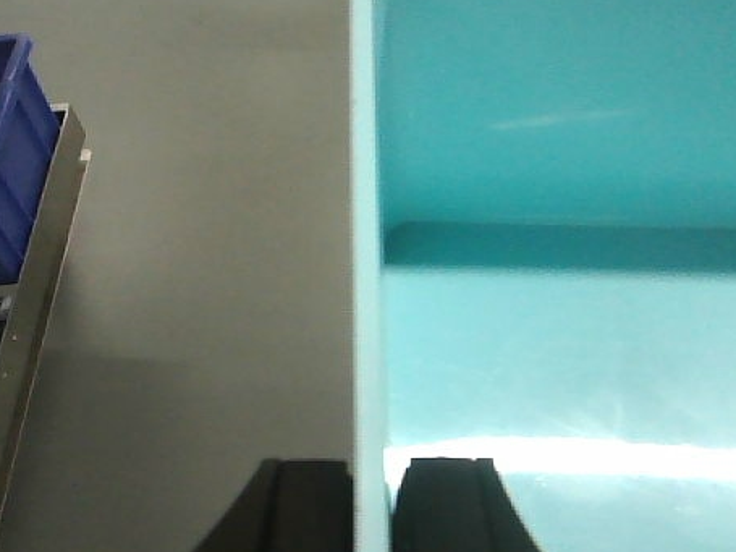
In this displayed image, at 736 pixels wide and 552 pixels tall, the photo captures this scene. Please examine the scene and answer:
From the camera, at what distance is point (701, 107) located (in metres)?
0.217

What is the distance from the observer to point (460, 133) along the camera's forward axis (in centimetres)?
22.7

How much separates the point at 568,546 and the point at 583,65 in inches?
4.96

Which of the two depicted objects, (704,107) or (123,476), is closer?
(704,107)

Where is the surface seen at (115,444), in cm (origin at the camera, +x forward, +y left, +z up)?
(119.0, 37.6, -25.1)

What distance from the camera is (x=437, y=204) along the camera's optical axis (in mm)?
245

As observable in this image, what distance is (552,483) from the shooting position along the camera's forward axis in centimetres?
21.9

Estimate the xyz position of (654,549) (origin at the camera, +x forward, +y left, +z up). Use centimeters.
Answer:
(21.3, -7.6, -7.2)

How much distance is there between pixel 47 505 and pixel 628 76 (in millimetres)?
1085

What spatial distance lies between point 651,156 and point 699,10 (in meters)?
0.050

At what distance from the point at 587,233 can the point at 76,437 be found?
1077 mm

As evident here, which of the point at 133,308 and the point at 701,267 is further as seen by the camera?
the point at 133,308

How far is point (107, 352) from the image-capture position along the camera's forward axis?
123.3cm

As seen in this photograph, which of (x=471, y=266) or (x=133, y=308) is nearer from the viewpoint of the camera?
(x=471, y=266)

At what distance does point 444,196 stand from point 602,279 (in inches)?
2.12

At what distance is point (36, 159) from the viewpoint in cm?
110.3

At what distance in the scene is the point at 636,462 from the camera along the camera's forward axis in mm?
222

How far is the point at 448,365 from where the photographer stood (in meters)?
0.234

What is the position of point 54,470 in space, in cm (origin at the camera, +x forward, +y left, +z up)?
(112.5, 44.1, -27.3)

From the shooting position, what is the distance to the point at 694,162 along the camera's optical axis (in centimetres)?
23.5

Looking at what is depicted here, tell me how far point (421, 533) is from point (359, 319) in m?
0.037
